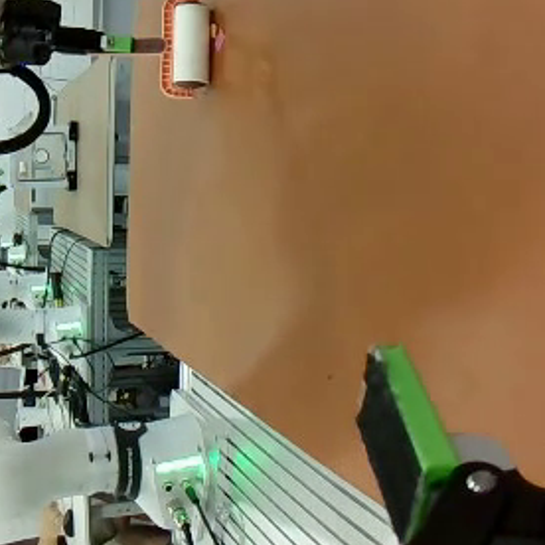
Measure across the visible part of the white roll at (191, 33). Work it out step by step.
True span ≈ 11.2 cm
Opposite edges: (191, 2), (191, 87)
Span in pixels = 87 - 2 = 85 px
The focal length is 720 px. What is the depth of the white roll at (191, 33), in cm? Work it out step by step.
Distance = focal length * true span / span in pixels = 720 * 11.2 / 85 = 94.9 cm
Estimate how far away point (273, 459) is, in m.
0.883
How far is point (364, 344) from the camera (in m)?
0.586
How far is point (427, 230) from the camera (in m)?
0.512
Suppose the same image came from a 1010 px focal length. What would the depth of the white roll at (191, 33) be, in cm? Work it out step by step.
Distance = focal length * true span / span in pixels = 1010 * 11.2 / 85 = 133.1 cm
